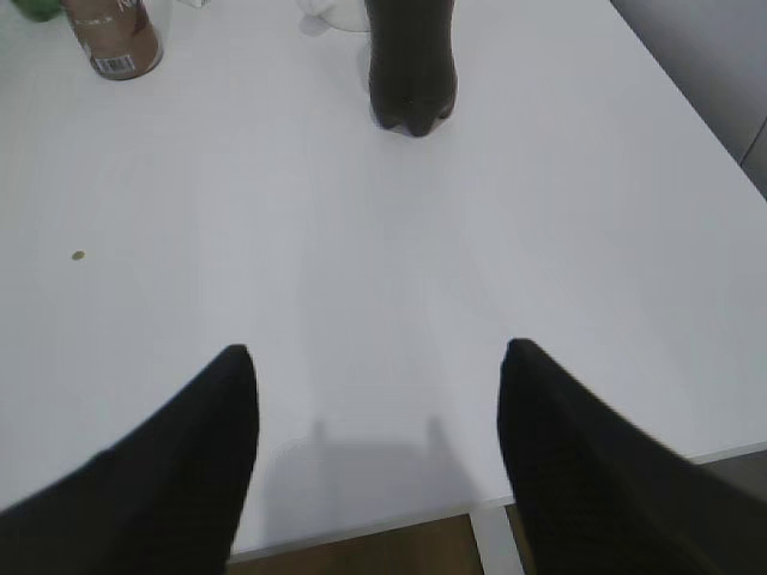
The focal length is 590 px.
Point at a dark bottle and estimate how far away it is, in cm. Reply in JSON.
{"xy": [410, 61], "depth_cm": 34.2}
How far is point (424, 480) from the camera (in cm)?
26.4
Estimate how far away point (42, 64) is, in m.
0.471
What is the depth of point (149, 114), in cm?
42.6
